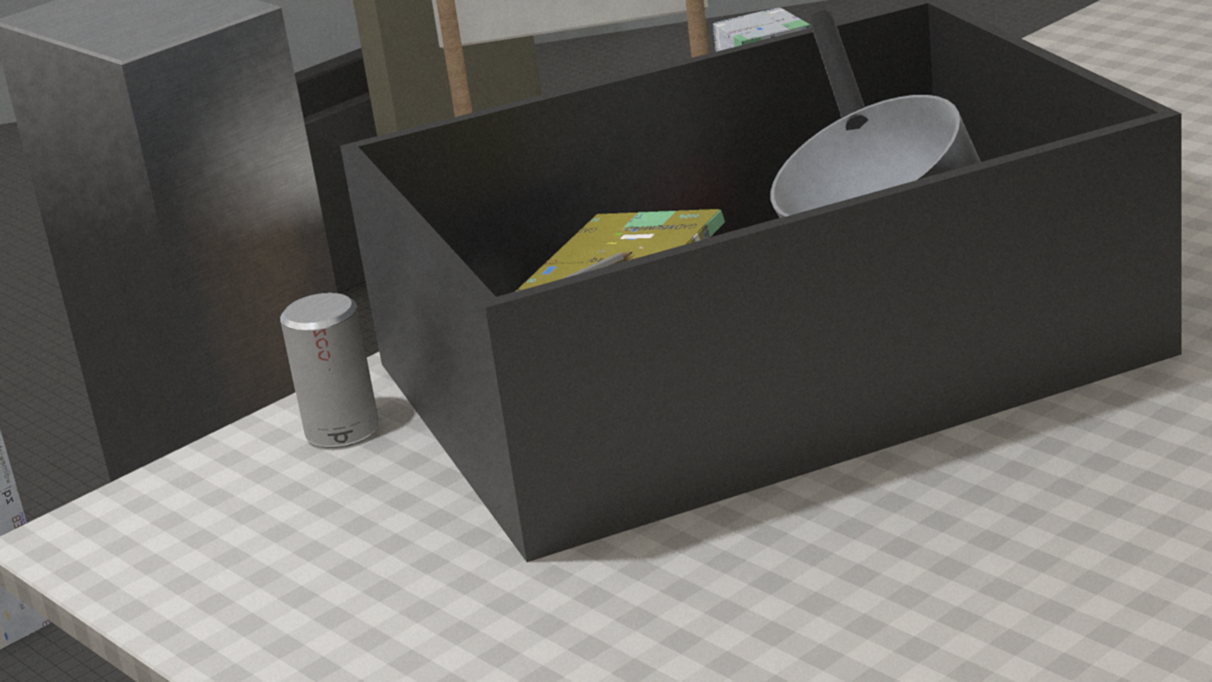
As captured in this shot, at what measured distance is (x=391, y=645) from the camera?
1.557 meters

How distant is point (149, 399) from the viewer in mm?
3261

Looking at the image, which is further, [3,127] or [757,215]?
[3,127]

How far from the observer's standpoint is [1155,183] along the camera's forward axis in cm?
172.7

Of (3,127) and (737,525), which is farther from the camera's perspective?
(3,127)

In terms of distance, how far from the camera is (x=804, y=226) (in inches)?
63.59

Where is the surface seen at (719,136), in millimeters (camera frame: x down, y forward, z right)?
(-194, 2005, 108)

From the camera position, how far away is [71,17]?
311.7 centimetres

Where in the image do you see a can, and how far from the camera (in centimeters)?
[330, 369], 180.2 centimeters

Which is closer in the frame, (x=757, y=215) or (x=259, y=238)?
(x=757, y=215)

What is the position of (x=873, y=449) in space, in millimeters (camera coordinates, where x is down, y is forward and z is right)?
(88, 1721, 217)

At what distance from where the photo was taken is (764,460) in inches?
66.31

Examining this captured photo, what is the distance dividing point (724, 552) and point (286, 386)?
1.716 m

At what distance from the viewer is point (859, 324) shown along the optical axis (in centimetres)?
166.9

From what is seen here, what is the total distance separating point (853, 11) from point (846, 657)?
397.0cm

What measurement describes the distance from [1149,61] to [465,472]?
1.097 metres

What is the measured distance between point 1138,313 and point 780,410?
333 mm

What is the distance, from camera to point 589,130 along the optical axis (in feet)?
6.402
